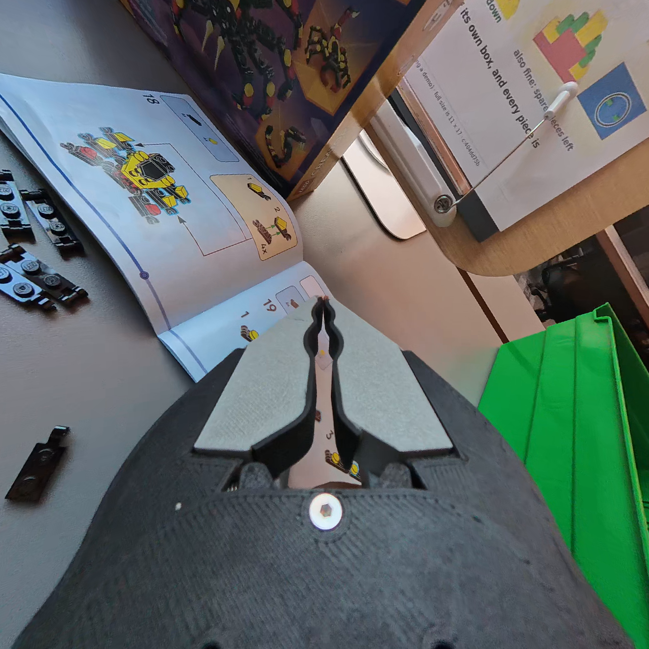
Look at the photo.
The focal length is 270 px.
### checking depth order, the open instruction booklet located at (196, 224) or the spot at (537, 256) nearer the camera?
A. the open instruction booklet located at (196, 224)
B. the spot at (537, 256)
A.

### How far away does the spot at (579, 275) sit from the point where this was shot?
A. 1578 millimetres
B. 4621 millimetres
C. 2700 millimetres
A.

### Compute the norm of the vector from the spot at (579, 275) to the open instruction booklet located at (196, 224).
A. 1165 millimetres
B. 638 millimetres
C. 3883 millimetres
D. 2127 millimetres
D.

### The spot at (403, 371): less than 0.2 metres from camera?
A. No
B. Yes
B.

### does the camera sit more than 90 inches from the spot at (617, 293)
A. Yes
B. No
B.

